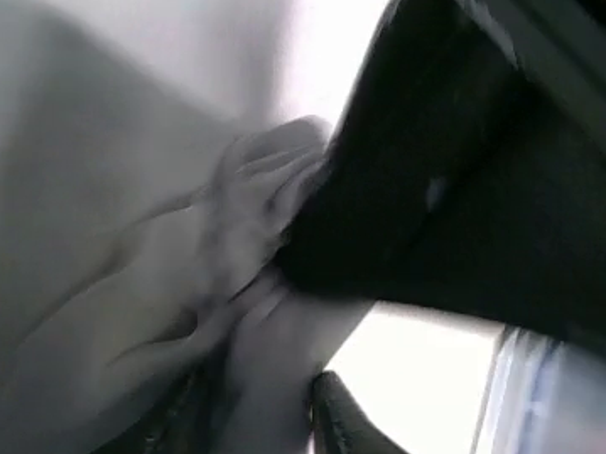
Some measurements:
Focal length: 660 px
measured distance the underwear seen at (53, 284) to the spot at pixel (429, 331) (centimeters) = 16.7
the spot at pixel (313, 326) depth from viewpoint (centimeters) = 15.1
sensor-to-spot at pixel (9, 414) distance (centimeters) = 11.4
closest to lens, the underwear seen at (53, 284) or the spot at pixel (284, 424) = underwear seen at (53, 284)
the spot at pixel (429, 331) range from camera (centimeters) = 25.4
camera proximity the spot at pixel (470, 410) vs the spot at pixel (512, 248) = spot at pixel (512, 248)
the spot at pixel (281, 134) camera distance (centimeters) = 16.6
